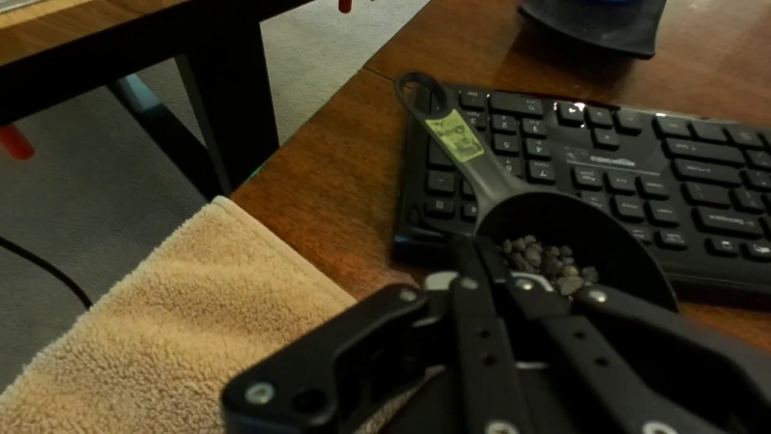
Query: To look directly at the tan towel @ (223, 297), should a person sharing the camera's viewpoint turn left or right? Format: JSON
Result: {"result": "left"}
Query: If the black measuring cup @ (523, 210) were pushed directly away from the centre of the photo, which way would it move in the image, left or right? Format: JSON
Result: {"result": "right"}
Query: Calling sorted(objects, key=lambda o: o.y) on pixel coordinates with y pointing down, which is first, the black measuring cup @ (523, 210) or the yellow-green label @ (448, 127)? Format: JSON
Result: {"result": "the yellow-green label"}
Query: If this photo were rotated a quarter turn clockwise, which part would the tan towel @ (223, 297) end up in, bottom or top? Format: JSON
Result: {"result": "top"}
